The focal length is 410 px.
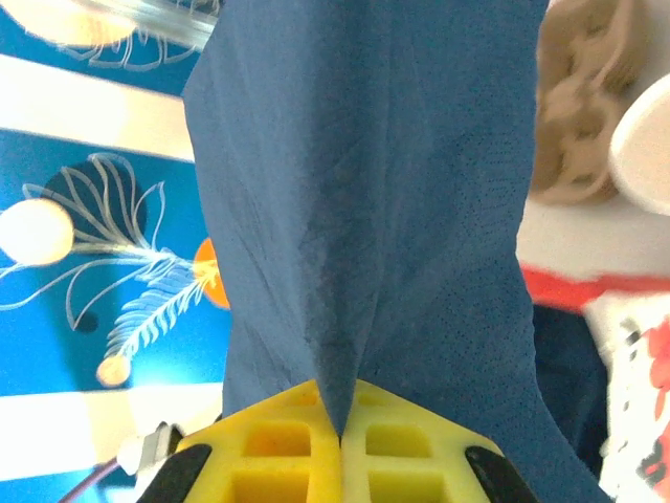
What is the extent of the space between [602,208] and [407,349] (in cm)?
42.7

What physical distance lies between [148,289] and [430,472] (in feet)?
2.414

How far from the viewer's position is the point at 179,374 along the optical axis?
73.7cm

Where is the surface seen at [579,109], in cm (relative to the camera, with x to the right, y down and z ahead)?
(24.0, -13.8, 39.7)

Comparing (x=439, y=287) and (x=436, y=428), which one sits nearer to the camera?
(x=436, y=428)

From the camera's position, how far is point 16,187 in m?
0.619

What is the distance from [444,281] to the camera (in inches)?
4.37

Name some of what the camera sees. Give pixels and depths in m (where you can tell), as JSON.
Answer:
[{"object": "napkin", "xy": [367, 210]}, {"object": "lidless white cup", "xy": [645, 146], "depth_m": 0.261}]

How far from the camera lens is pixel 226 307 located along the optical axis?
781 millimetres

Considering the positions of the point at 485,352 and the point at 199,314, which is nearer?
the point at 485,352

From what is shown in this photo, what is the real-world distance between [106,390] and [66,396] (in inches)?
2.21

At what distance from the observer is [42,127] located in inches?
25.04

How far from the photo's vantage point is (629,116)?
0.270 m

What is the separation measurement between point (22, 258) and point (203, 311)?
0.954 feet

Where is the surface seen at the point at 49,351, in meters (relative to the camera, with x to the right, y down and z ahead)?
(-0.446, 0.157, 0.641)

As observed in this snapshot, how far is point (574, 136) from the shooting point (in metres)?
0.434

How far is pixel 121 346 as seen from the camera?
0.691 metres

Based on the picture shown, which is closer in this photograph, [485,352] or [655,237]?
[485,352]
